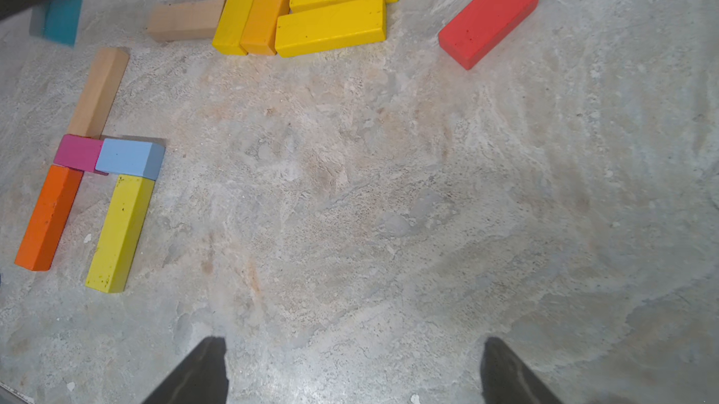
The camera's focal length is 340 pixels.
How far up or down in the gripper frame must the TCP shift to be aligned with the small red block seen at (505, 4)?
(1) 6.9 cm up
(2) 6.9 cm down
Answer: (1)
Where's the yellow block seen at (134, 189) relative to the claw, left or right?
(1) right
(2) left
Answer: (2)
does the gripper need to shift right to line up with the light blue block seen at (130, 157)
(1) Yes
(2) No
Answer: (2)
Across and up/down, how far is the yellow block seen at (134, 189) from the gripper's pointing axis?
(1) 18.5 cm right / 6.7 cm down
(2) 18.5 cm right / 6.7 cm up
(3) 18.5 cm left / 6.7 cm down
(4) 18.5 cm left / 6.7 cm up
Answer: (3)
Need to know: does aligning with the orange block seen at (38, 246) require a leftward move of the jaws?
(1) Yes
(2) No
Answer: (1)
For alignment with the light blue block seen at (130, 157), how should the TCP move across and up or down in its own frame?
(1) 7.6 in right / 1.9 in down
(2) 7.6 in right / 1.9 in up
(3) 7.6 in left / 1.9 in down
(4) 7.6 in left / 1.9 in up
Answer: (3)
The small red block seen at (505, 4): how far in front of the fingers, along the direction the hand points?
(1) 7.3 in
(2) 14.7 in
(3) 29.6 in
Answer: (1)
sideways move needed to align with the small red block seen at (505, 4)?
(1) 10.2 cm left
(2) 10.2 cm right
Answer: (2)
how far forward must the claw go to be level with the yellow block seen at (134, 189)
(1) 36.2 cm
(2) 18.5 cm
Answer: (2)
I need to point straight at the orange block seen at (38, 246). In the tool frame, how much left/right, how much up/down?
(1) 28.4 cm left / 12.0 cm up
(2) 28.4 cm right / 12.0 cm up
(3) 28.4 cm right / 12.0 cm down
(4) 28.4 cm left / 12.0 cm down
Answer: (4)
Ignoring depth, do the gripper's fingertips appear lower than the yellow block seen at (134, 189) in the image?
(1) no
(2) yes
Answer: (2)
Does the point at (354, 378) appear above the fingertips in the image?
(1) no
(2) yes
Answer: (1)
